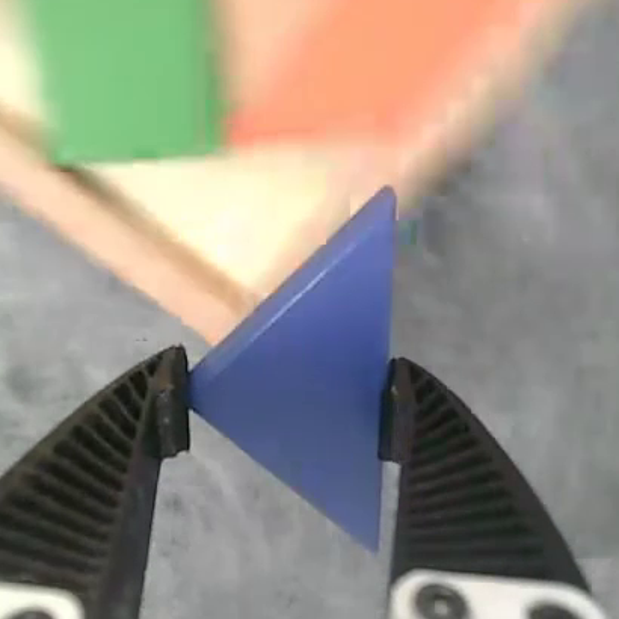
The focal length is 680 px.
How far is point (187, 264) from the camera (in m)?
0.151
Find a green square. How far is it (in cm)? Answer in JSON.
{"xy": [121, 27], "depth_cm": 13.1}
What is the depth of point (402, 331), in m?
0.164
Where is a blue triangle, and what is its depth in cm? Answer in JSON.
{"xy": [292, 385], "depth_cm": 12.1}
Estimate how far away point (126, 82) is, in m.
0.134
